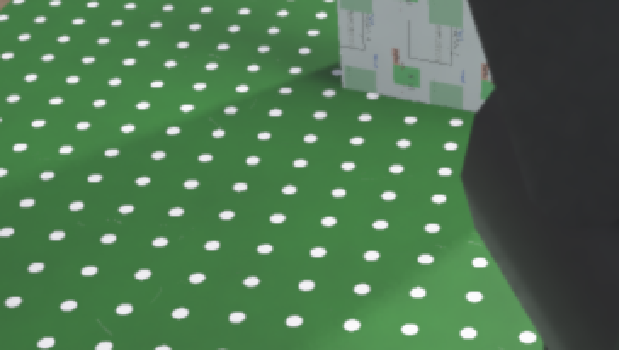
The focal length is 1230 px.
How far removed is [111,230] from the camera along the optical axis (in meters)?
0.615

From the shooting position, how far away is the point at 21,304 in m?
0.570

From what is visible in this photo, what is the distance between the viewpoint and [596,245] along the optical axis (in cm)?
24.9

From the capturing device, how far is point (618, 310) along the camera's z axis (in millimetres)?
236

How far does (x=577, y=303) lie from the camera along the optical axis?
0.252 m

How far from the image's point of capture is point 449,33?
26.35 inches
